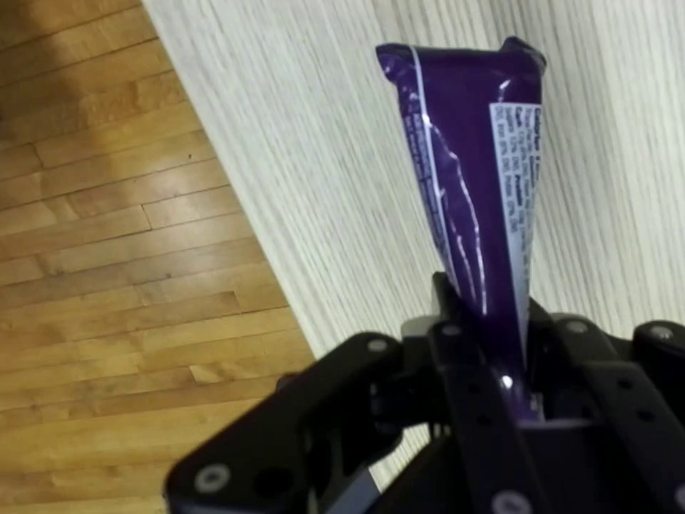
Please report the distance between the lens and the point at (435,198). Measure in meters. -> About 0.123 m from the camera.
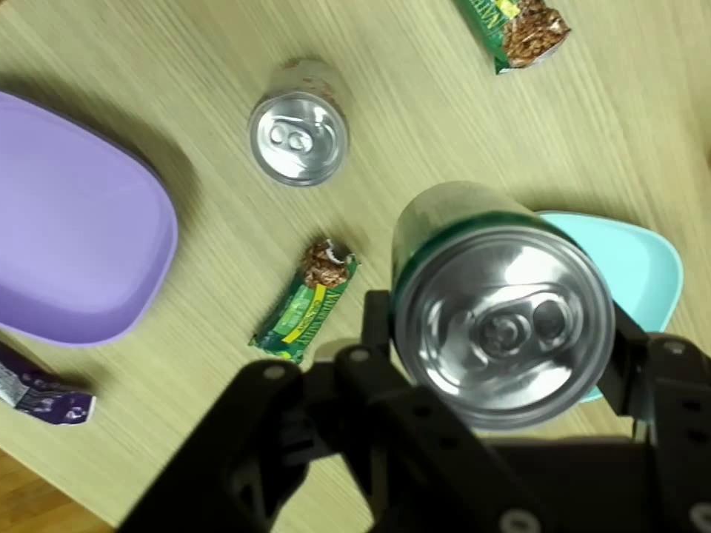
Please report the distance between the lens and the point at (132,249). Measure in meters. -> About 0.441 m from the camera.
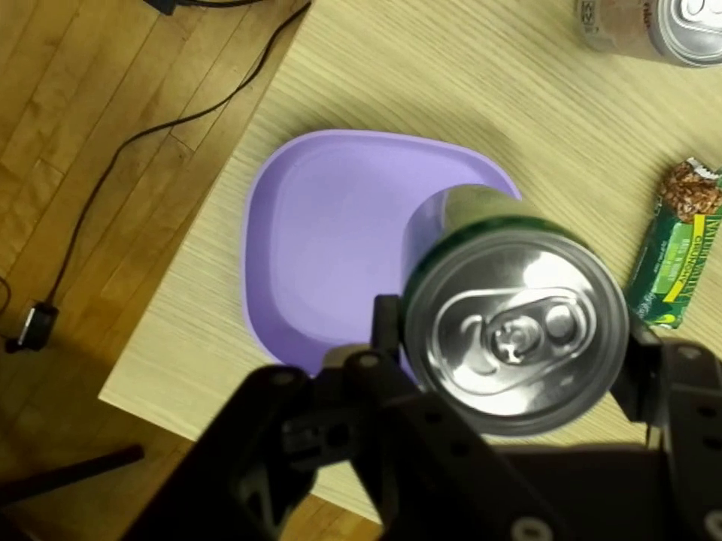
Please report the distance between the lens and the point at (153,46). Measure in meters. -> About 1.045 m from the camera.
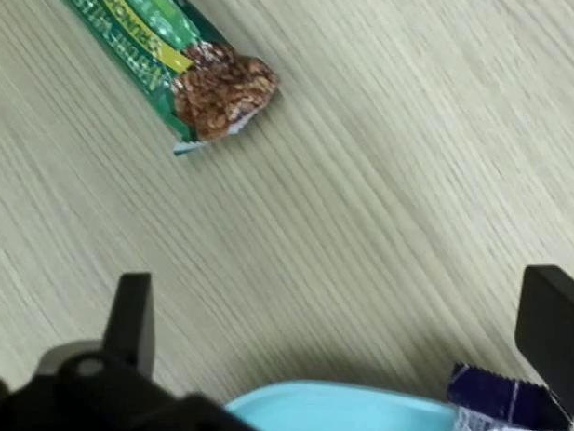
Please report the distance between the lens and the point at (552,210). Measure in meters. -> About 0.306 m from the camera.
